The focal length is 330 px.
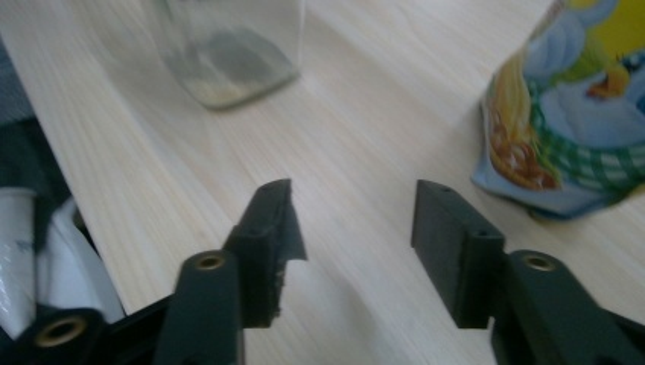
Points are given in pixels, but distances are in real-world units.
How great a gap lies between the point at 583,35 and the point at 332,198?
4.63 inches

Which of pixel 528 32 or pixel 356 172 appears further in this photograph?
pixel 528 32

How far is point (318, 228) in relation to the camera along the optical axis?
0.157 metres

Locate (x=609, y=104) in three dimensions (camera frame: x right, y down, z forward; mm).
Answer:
(97, -26, 111)

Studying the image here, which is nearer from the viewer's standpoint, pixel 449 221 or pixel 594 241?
pixel 449 221

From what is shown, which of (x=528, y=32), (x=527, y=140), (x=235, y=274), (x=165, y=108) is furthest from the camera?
(x=528, y=32)

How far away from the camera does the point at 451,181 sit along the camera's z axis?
17.9 cm

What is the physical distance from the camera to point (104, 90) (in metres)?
0.193

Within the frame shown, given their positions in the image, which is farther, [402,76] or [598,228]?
[402,76]

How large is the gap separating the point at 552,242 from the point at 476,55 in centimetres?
14.8

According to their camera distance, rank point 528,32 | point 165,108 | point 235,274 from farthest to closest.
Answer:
1. point 528,32
2. point 165,108
3. point 235,274

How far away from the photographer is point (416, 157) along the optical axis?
0.610ft

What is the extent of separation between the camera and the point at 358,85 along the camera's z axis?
213 mm

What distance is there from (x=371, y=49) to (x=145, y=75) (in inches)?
5.96

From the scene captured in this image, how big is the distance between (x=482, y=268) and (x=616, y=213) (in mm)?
165

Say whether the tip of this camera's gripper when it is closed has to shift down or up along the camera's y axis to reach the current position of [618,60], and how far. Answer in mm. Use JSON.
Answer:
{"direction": "up", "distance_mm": 46}

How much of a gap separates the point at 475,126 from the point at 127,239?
0.200 metres

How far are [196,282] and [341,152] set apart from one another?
0.131 meters

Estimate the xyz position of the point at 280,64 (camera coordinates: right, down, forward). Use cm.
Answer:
(-2.7, -7.7, 21.6)

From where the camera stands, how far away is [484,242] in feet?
0.227

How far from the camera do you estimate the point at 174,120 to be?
185 mm

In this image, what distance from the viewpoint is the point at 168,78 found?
0.202m

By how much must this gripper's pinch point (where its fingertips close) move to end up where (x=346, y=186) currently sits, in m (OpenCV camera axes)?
(0.004, -0.004, 0.059)

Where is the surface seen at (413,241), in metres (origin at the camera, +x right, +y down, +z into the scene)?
(0.029, 0.019, 0.104)

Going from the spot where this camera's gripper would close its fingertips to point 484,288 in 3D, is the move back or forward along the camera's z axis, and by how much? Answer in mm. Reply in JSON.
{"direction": "back", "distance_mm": 41}

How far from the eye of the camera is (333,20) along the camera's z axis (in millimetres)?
252

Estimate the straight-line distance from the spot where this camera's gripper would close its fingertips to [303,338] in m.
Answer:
0.061
